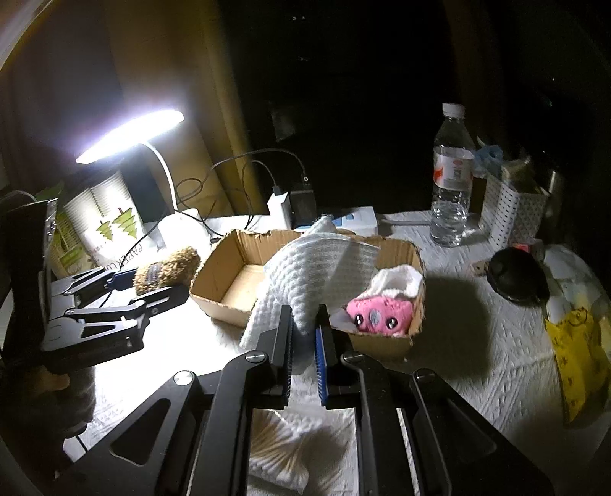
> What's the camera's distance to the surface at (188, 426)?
4.6 centimeters.
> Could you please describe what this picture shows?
A black gripper holds a pale textured cloth over an open cardboard box with a pink plush toy in it, while another robotic gripper on the left holds a fuzzy brown object near a lit desk lamp.
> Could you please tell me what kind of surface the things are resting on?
A table with a white, textured covering
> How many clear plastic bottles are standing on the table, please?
There is one clear plastic bottle.
